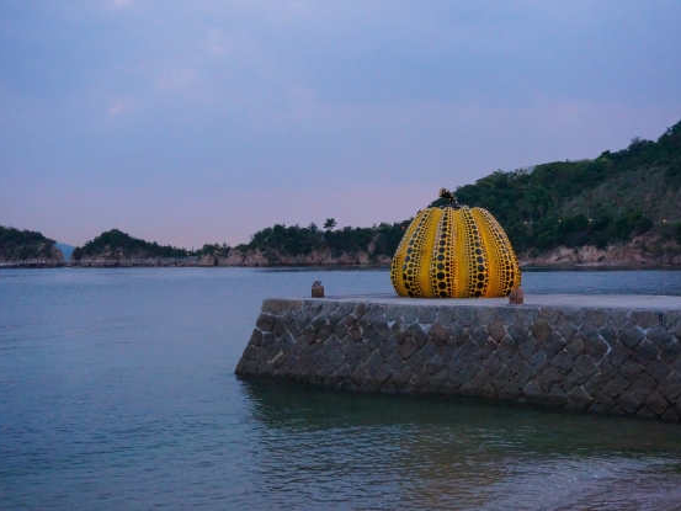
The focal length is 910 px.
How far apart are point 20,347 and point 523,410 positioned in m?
19.8

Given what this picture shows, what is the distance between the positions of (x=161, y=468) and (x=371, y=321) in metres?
6.11

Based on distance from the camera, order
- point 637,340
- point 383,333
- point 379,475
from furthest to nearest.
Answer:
point 383,333, point 637,340, point 379,475

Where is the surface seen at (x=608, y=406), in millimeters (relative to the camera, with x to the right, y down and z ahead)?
(4283, 2417, 14557)

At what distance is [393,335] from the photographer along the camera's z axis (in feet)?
56.4

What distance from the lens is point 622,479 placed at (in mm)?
11292

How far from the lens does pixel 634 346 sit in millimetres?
14377

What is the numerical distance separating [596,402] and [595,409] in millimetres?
122

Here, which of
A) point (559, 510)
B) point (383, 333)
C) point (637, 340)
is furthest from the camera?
point (383, 333)

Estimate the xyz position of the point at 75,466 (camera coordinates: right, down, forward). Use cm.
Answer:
(-373, 297, 1286)

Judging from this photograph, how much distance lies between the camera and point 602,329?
14791 mm

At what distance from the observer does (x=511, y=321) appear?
1583 cm

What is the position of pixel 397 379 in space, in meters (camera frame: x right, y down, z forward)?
(1.06, 2.32, 17.01)

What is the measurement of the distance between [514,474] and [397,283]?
31.9 feet

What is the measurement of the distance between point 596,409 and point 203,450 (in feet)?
20.6

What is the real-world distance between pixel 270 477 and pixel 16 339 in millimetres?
23605

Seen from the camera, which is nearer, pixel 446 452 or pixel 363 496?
pixel 363 496

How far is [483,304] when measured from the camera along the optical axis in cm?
1689

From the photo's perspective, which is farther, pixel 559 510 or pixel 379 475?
pixel 379 475

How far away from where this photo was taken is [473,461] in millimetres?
12529

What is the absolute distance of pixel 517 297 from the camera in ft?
55.2

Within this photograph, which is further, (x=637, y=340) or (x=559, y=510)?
(x=637, y=340)

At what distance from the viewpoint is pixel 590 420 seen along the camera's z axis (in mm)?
14338
